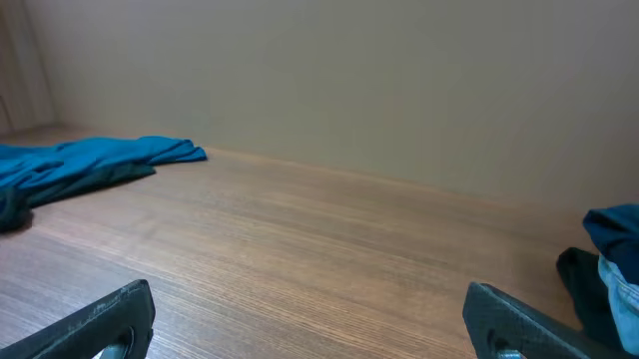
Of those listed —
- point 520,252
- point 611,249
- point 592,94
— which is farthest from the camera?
point 592,94

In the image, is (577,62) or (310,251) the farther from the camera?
(577,62)

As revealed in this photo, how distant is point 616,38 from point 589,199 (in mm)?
245

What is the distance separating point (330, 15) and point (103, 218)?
0.480m

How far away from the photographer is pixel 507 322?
76mm

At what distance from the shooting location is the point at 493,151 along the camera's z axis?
545 mm

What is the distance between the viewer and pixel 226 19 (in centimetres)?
61.5

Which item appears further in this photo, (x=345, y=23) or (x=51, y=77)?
(x=51, y=77)

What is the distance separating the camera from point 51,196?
0.501m

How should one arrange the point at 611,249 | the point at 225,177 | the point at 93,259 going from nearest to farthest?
the point at 611,249
the point at 93,259
the point at 225,177

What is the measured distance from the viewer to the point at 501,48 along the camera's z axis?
0.481 metres

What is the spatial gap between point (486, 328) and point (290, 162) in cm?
61.9

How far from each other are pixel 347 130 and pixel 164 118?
45.5cm

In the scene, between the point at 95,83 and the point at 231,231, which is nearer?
the point at 231,231

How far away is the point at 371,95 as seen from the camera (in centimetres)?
57.9

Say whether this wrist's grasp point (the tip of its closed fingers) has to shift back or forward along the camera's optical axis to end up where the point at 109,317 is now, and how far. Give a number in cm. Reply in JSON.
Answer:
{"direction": "back", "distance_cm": 2.2}

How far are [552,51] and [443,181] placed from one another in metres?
0.256

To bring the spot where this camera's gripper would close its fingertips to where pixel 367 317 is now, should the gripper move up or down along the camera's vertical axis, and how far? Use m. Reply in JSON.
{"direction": "down", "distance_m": 0.105}

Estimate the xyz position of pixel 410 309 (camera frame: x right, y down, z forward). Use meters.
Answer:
(0.098, 0.137, 0.336)

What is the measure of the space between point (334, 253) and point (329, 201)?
136 mm

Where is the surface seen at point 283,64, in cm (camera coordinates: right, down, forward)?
(-6.3, -21.7, 61.3)

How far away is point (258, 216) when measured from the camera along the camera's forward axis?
0.487 metres

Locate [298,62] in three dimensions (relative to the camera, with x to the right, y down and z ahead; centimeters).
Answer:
(-3.4, -21.6, 60.1)

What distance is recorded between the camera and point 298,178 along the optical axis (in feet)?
2.030

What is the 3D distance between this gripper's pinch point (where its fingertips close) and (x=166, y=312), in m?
0.287

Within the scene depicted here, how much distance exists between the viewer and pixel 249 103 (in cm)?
67.4

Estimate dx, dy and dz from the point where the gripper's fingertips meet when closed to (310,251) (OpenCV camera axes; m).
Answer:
(-0.008, 0.059, 0.321)
